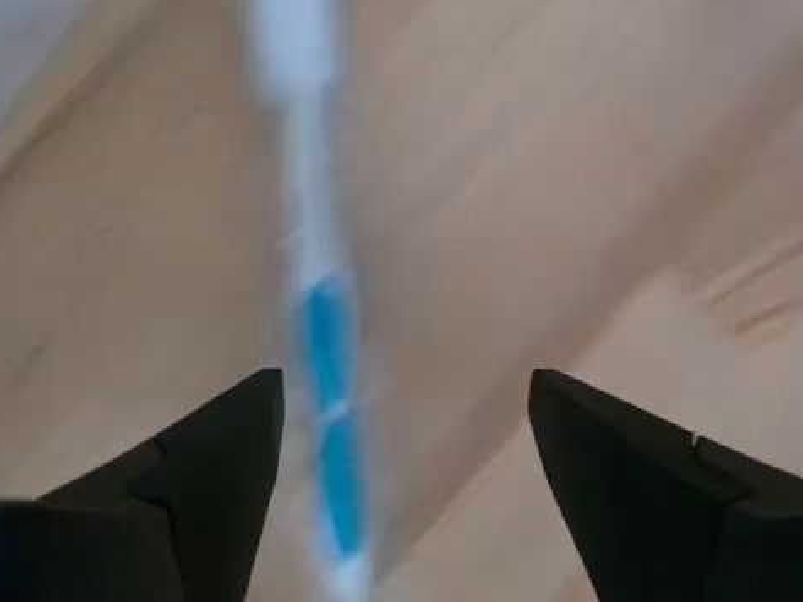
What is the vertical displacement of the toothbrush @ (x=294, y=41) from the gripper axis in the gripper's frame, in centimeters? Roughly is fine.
up: 7 cm
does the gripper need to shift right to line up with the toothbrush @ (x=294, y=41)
nope
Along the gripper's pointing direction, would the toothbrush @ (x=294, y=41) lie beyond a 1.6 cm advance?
yep
